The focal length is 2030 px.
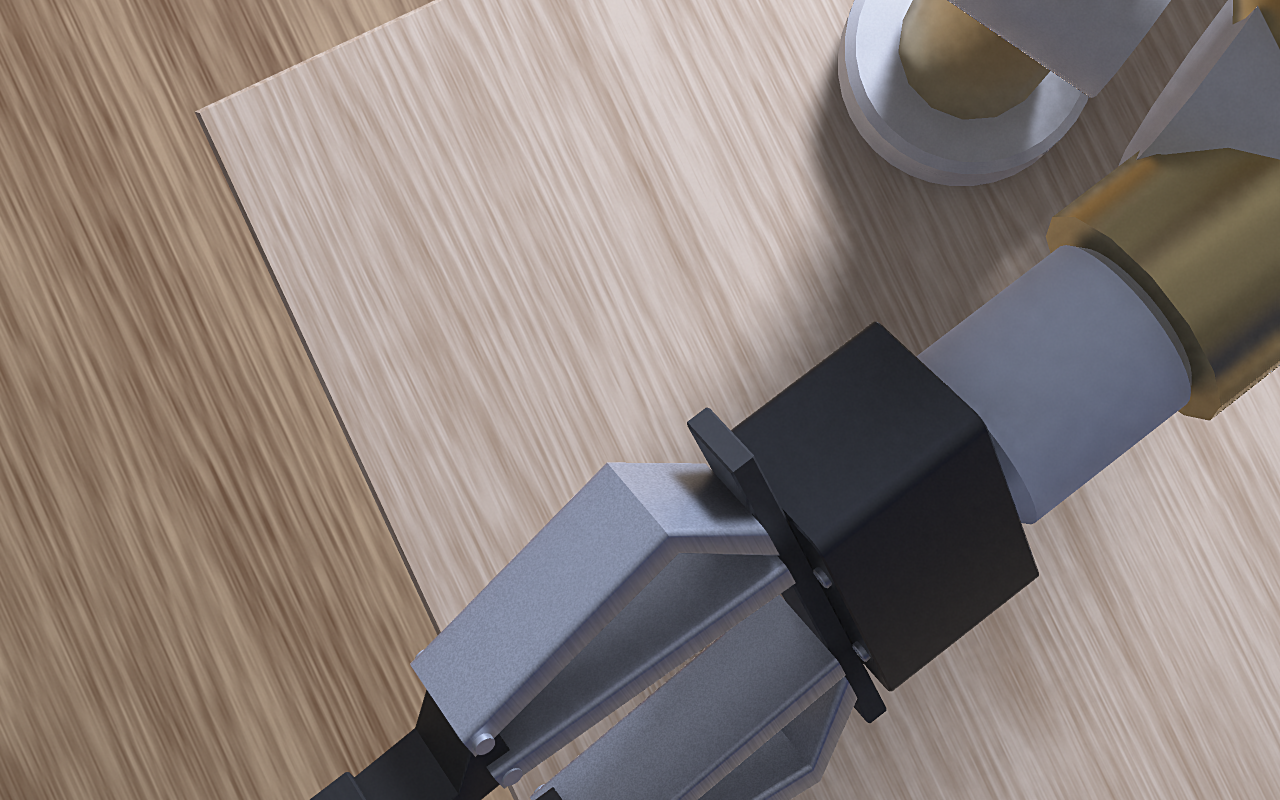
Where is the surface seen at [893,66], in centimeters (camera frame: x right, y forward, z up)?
(10.0, 79.9, 13.1)

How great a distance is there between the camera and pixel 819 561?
0.428m

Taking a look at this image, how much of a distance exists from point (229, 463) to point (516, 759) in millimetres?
1386

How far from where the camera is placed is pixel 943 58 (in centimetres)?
73.7

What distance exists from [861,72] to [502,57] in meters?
0.149

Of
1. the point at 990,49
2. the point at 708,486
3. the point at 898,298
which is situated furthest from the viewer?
the point at 898,298

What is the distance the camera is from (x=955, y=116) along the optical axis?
0.797 meters

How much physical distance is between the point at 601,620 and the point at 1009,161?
1.448ft

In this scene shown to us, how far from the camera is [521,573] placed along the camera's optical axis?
1.367 feet

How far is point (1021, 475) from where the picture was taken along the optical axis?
0.442 metres

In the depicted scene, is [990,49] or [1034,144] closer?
[990,49]

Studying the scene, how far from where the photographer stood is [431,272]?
32.59 inches

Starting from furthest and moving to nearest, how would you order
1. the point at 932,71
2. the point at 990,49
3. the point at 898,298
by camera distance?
1. the point at 898,298
2. the point at 932,71
3. the point at 990,49

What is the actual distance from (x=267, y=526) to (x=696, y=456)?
1004 millimetres

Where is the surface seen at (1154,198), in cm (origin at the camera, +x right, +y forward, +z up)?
(11.4, 44.8, 4.5)

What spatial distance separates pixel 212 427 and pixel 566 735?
139.2 cm

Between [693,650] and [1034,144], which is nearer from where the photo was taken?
[693,650]

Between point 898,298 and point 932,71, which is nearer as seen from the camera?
point 932,71

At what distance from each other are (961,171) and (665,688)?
1.244 feet

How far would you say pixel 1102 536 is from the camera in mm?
821

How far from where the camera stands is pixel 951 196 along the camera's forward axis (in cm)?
83.0

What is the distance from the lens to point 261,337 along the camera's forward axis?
1773 millimetres

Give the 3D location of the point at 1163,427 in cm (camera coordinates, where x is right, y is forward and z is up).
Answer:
(21.3, 82.4, -1.1)
